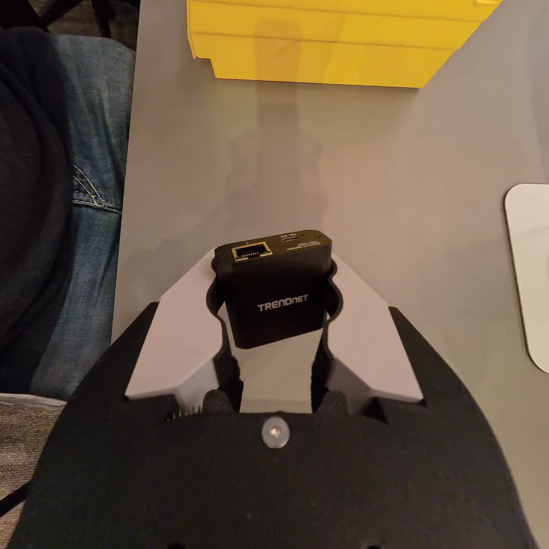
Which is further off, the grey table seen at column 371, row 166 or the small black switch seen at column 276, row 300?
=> The grey table is deeper.
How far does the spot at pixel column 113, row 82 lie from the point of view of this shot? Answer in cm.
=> About 27.9 cm from the camera.
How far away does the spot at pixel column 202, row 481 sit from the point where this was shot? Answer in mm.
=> 43 mm.
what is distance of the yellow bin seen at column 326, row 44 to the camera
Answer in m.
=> About 0.240 m.
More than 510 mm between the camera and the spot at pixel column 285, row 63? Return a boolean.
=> false
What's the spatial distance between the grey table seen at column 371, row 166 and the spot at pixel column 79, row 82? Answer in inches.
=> The distance is about 13.9 in.
